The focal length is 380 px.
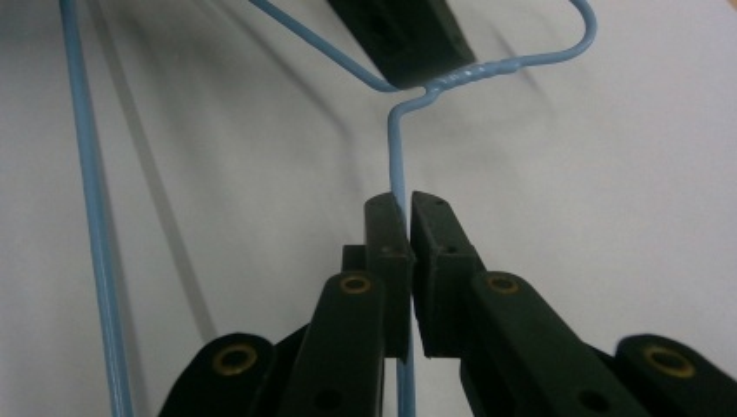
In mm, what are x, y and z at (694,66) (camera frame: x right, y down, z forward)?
(182, -79, 209)

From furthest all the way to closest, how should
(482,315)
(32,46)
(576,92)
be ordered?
(576,92)
(32,46)
(482,315)

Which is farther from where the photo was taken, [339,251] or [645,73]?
[645,73]

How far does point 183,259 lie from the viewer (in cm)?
13.4

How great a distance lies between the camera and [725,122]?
0.20 meters

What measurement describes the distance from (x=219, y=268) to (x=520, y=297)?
105 millimetres

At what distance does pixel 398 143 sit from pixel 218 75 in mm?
83

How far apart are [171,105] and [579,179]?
7.07 inches

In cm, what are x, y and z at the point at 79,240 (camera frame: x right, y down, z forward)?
(-10.1, 1.1, 13.1)

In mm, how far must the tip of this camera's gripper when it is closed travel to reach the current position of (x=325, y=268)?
40

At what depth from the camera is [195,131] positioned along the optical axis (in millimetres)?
151

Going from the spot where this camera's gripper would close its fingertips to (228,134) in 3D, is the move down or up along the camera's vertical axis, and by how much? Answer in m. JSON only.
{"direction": "up", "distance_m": 0.036}

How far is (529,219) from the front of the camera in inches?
6.29

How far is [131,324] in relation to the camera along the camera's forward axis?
0.409ft

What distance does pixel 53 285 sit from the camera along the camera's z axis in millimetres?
125

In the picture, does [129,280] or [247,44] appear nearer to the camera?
[129,280]

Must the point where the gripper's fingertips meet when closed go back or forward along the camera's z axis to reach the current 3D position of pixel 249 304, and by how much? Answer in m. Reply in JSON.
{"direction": "forward", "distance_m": 0.020}

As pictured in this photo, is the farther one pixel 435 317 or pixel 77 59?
pixel 77 59

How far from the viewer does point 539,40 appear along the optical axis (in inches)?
7.77

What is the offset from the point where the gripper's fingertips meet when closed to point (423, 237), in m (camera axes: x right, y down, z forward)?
(0.004, 0.000, -0.026)

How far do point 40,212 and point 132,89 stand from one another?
5.8cm

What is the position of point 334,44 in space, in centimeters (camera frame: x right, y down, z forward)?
(-1.6, -7.6, 17.6)

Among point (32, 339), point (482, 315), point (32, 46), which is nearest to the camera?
point (482, 315)

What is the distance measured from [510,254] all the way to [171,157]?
0.14 metres

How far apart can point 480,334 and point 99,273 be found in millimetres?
128

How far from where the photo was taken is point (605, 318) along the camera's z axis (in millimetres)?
149

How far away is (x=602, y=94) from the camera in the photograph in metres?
0.19
